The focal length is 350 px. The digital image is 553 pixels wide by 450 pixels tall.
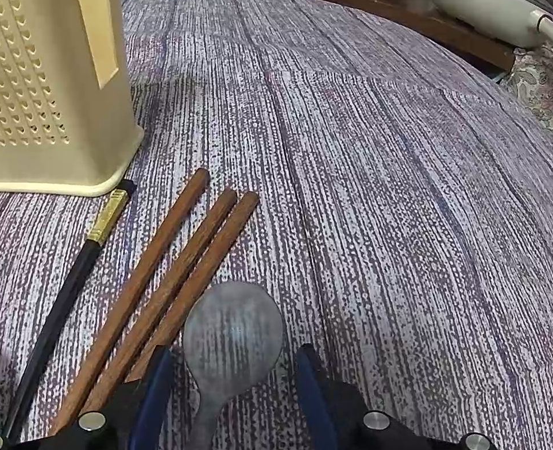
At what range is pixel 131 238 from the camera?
15.1 centimetres

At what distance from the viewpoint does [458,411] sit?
11.2 centimetres

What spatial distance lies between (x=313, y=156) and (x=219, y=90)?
9.2 cm

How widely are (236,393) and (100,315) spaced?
0.206ft

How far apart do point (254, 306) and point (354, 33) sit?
0.354 meters

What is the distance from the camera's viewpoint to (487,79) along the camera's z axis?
0.340 metres

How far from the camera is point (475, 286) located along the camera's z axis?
0.152 metres

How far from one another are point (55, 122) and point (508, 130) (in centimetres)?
33.8

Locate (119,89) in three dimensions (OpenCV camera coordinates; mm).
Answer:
(-78, -72, 161)

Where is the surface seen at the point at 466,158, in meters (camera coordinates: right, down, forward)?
(0.132, -0.048, 0.217)

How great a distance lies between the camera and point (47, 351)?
0.111 m

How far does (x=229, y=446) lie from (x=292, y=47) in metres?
0.315

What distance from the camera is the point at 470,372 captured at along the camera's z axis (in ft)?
0.407

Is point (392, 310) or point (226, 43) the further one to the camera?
point (226, 43)

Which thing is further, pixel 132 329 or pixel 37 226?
pixel 37 226

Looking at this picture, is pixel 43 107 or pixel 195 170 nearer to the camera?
pixel 43 107

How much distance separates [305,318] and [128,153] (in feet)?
0.427

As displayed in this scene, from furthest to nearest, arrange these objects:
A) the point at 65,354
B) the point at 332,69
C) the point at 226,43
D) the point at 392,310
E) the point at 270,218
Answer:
the point at 226,43, the point at 332,69, the point at 270,218, the point at 392,310, the point at 65,354

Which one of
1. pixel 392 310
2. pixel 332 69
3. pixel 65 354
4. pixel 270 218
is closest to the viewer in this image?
pixel 65 354

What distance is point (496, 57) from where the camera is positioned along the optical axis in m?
0.493

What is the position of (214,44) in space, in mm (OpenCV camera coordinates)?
(-53, -171, 298)

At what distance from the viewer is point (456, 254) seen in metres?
0.162

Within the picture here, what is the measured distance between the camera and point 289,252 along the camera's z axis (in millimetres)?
154
